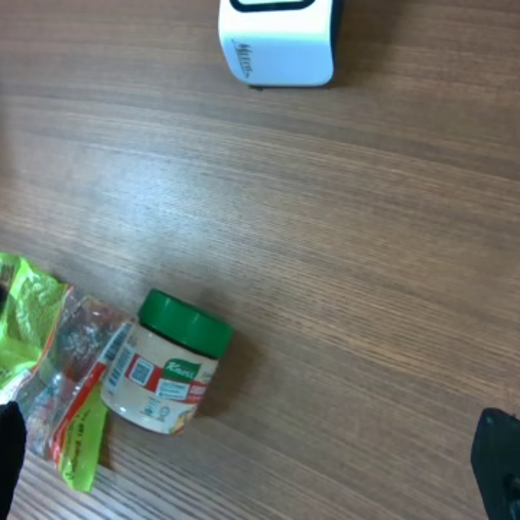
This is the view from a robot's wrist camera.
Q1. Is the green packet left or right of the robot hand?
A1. Should be left.

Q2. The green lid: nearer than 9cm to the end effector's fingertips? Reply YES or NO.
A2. NO

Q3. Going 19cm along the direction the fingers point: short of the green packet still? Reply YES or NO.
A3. YES

